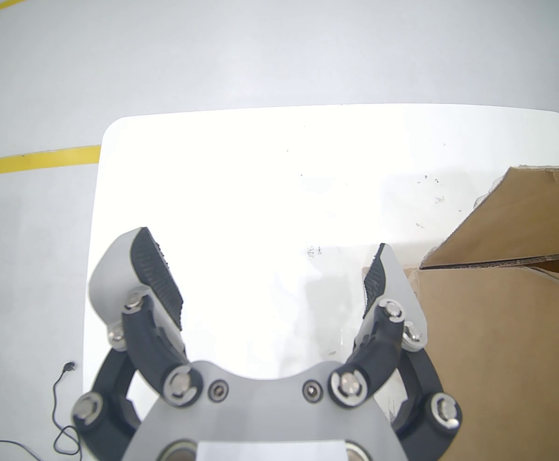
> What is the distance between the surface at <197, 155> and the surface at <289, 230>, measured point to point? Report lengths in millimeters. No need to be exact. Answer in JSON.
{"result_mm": 231}
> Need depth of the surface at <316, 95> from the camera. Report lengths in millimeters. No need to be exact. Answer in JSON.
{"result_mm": 491}
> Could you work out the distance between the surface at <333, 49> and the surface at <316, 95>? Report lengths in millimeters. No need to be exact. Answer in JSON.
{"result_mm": 160}
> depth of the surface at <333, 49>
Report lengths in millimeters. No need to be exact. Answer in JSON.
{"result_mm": 535}
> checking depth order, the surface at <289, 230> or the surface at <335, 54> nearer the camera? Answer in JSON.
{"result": "surface at <289, 230>"}
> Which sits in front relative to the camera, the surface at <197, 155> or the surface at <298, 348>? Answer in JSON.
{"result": "surface at <298, 348>"}
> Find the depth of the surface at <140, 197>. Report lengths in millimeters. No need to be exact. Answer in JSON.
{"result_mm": 395}
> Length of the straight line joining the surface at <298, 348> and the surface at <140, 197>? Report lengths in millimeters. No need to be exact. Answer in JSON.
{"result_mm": 381}
